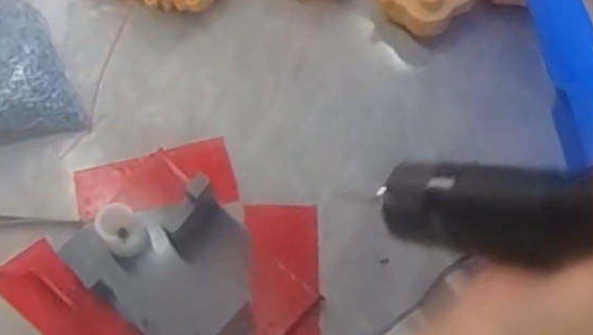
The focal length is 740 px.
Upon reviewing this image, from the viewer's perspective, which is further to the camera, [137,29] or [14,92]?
[137,29]

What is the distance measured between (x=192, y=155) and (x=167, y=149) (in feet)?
0.06

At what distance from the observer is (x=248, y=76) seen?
0.51 meters

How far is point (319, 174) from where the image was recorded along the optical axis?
485mm

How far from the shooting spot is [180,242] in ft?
1.50

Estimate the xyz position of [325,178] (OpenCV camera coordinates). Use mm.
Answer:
(19, 7, 484)

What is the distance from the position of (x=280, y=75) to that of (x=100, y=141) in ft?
0.42

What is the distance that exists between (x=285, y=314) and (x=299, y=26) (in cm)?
20.6

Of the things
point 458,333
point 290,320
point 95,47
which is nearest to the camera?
point 458,333

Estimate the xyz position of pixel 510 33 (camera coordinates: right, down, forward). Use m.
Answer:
(0.152, -0.094, 0.529)

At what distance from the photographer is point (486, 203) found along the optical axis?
0.27 m

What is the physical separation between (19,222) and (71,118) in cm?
7.5

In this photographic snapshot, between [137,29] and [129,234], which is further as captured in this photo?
[137,29]

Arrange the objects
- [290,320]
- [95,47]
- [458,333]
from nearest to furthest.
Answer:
[458,333] → [290,320] → [95,47]

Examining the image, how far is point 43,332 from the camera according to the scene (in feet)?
1.45

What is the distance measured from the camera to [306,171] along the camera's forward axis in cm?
48.6

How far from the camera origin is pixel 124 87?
0.51 m

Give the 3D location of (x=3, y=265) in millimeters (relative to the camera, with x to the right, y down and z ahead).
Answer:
(-181, 61, 456)

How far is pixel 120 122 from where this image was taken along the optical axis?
0.50m

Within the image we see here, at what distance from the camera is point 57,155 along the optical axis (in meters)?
0.49

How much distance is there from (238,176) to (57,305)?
138mm

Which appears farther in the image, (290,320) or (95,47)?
(95,47)

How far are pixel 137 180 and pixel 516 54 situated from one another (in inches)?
10.78
